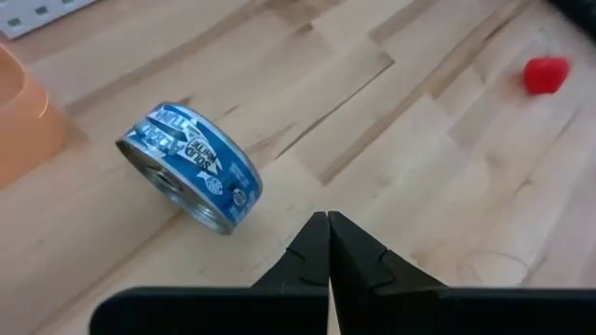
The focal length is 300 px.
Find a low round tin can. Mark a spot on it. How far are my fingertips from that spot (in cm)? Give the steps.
Where the fingertips would meet: at (328, 223), depth ≈ 11.0 cm
Low round tin can: at (174, 145), depth ≈ 14.8 cm
Forward = object depth − fingertip depth = 14.8 − 11.0 = 3.8 cm
Right of the fingertips ≈ -7.2 cm
Down from the fingertips ≈ -3.1 cm
Total distance = √(forward² + right² + down²) = √(3.8² + (-7.2)² + (-3.1)²) = 8.7 cm
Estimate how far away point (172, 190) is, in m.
0.194
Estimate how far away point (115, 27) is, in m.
0.252
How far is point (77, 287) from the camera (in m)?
0.189
